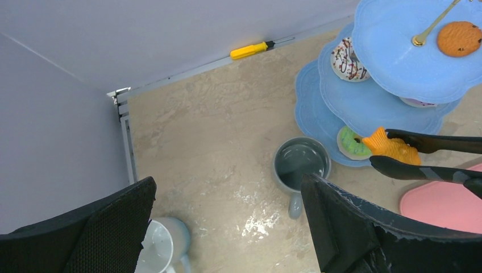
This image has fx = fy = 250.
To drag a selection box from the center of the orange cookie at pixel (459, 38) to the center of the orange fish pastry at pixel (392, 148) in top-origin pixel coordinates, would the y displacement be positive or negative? positive
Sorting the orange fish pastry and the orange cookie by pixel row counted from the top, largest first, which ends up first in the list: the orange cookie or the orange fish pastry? the orange fish pastry
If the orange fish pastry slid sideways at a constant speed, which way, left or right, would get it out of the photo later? left
